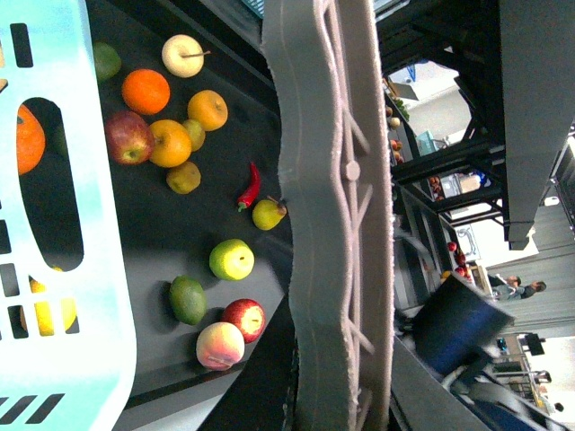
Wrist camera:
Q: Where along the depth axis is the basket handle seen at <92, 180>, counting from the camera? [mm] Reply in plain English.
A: Seen from the camera, the basket handle seen at <92, 180> lies at a depth of 202 millimetres.
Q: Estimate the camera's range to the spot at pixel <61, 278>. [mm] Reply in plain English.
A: Seen from the camera, the spot at pixel <61, 278> lies at a depth of 218 millimetres.
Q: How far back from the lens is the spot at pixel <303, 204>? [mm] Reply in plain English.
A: The distance from the camera to the spot at pixel <303, 204> is 65 millimetres.
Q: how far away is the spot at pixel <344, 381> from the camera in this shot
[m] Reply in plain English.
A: The depth of the spot at pixel <344, 381> is 0.058 metres.
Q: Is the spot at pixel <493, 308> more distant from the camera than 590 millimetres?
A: No.
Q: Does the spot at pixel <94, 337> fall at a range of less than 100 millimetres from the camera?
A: No.
